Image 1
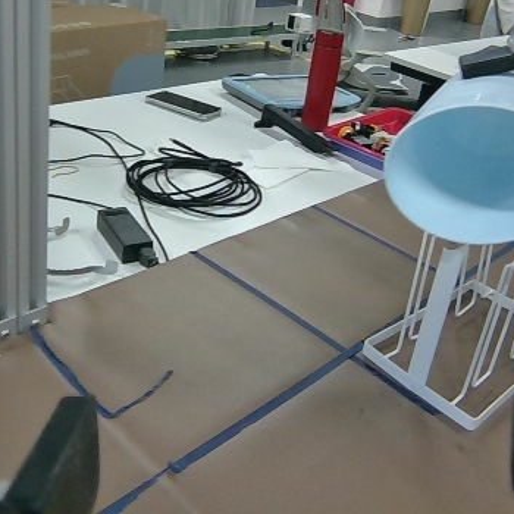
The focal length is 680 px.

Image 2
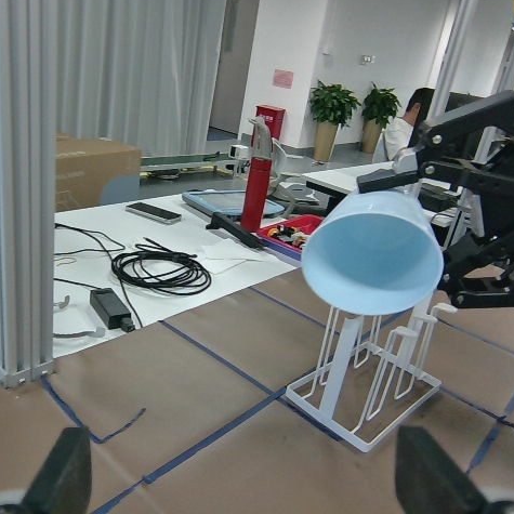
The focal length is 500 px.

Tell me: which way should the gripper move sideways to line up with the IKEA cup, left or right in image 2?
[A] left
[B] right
B

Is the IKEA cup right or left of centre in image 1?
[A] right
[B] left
A

